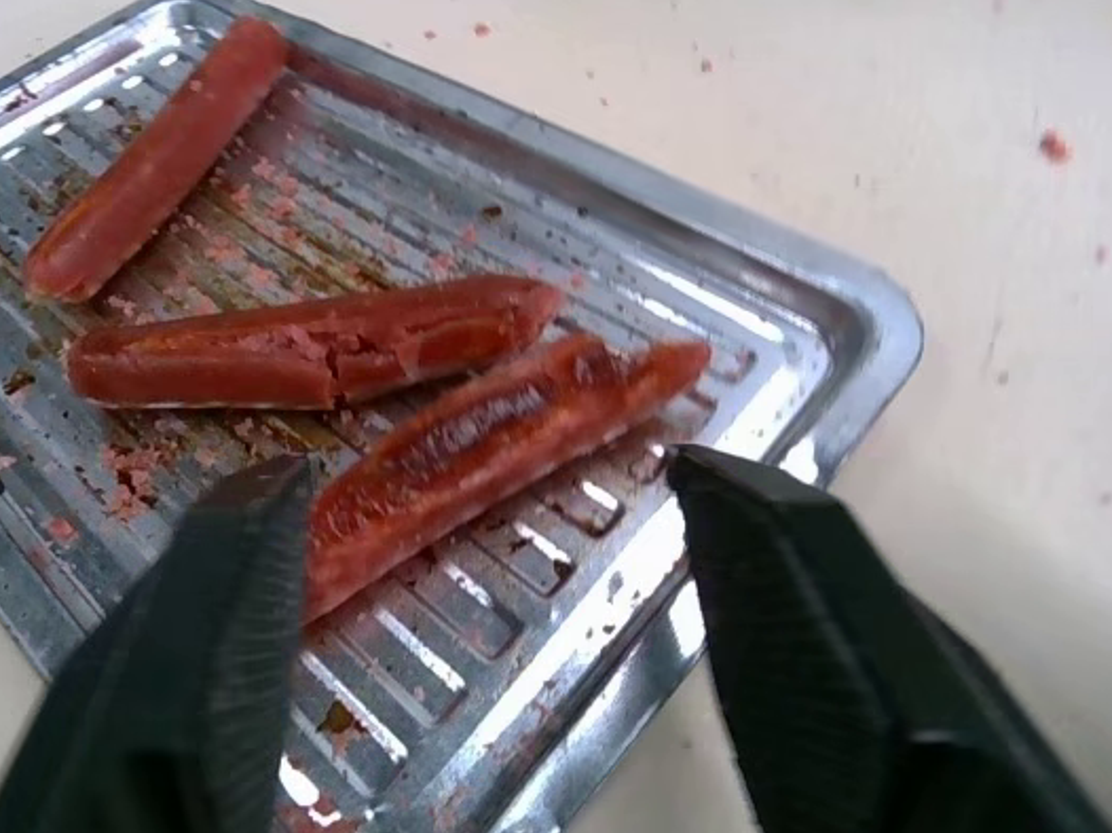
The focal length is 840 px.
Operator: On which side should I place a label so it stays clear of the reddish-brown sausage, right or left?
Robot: Right.
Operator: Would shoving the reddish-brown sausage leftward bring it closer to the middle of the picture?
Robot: No.
